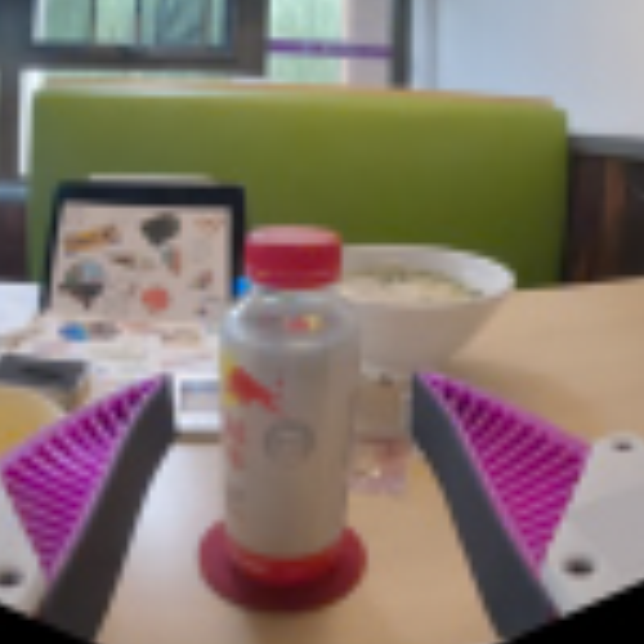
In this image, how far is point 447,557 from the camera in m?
0.304

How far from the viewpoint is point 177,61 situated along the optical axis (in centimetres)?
268.9

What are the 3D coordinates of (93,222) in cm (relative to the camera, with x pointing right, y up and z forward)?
(-28.2, 11.2, 64.8)

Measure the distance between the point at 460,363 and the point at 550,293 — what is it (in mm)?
297

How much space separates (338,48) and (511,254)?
207.9 centimetres

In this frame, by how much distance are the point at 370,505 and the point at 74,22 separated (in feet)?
9.883

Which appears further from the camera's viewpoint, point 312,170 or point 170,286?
point 312,170

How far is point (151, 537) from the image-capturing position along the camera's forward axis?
30.5cm

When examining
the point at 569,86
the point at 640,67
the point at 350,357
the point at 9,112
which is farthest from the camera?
the point at 9,112

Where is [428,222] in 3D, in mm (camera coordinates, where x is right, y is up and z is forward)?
(252, 228, 1301)

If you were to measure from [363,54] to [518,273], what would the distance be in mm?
2100

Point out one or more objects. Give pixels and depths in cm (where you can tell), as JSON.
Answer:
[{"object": "tablet", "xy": [144, 260], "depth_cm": 64.5}, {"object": "white bowl", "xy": [421, 286], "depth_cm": 54.8}, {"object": "clear plastic bottle", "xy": [286, 415]}]

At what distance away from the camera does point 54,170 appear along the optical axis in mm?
1161

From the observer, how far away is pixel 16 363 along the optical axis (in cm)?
44.8

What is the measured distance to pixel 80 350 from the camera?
0.534 metres

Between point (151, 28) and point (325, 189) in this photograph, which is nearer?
point (325, 189)

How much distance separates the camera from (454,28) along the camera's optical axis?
2312 millimetres

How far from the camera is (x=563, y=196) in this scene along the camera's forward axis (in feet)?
4.377
